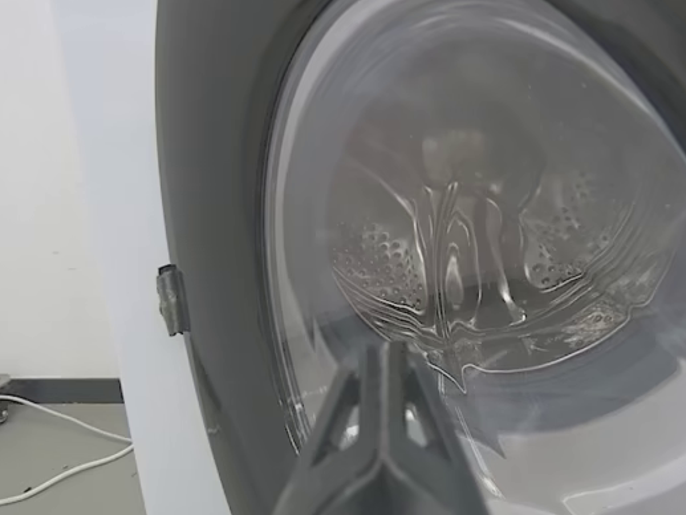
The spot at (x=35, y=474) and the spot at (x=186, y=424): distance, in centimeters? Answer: 65.2 cm
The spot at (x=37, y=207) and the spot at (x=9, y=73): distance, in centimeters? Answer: 20.3 cm
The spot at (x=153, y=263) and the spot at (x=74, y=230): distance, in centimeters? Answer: 69.2 cm
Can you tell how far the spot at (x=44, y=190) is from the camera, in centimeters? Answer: 108.0 cm
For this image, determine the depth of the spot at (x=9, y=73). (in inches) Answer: 40.3 in
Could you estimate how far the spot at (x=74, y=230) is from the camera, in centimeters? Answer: 109.3 cm
